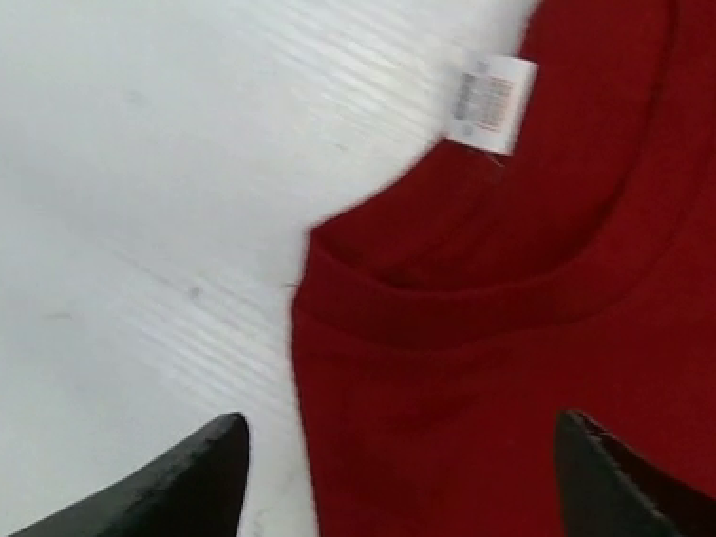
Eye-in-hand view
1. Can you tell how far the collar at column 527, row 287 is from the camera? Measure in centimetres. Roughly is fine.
21
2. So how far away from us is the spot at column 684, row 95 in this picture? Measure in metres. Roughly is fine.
0.21
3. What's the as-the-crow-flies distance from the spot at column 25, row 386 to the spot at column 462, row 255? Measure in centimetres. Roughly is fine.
14
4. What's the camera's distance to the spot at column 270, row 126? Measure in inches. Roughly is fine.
9
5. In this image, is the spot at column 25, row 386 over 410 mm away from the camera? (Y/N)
N
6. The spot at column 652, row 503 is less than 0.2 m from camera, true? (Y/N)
Y
